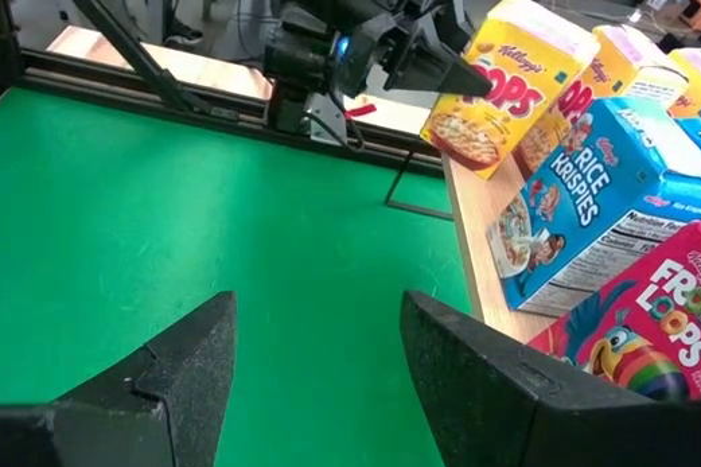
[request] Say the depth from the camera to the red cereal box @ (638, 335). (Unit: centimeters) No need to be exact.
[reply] ~19 cm
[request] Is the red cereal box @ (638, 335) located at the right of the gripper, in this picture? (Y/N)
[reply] Y
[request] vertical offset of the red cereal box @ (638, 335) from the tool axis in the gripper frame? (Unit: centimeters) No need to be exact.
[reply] Down 5 cm
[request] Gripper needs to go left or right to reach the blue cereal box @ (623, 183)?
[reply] Right
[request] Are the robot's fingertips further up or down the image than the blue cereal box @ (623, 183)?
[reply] Down
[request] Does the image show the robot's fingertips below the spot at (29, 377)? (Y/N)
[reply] N
